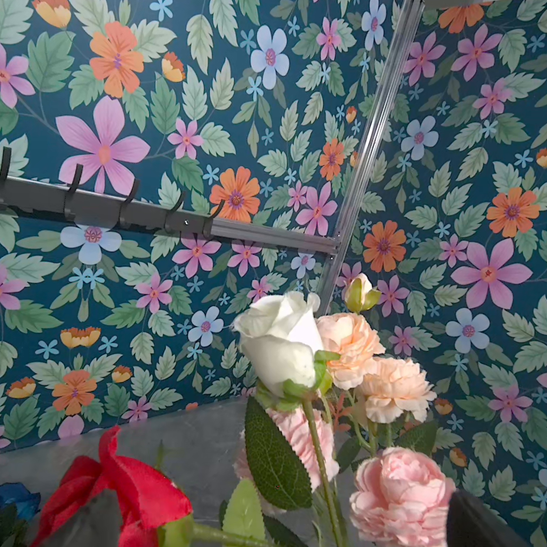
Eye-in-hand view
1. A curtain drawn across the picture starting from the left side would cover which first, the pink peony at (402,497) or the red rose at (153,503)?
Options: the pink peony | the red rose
the red rose
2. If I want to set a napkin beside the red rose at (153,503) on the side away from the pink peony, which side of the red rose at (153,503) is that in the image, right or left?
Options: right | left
left
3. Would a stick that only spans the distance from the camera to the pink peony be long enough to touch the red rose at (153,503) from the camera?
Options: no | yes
yes
